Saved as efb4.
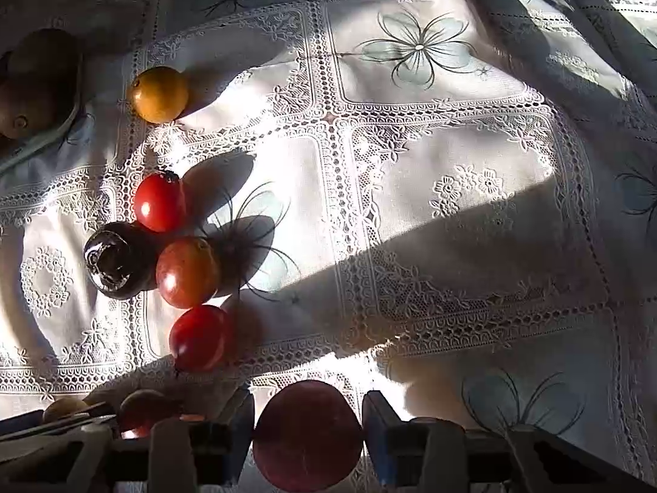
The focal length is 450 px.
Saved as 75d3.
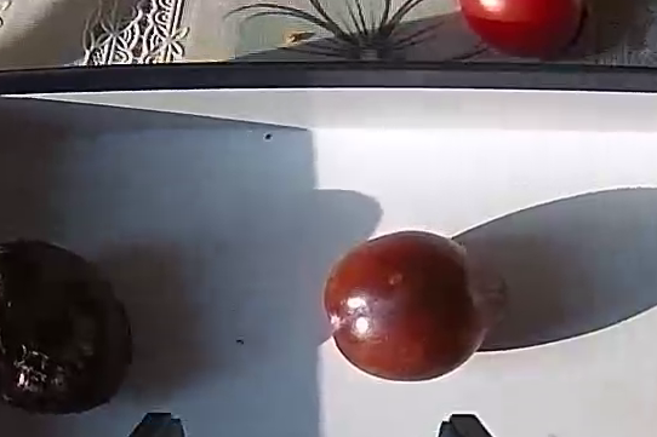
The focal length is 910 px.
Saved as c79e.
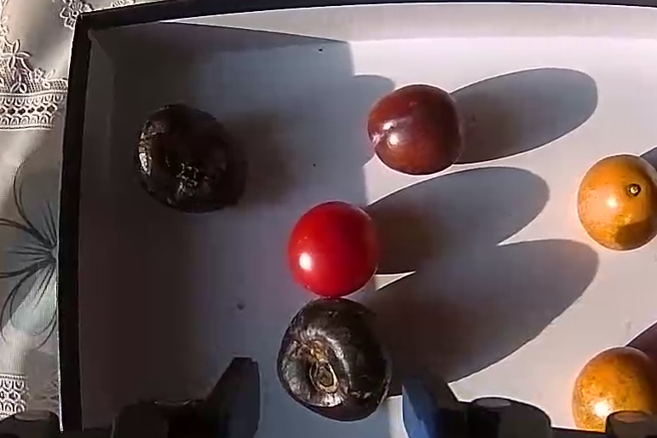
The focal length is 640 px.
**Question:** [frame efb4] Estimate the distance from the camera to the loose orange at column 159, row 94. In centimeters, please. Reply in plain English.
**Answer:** The range from the camera to the loose orange at column 159, row 94 is 25.1 cm.

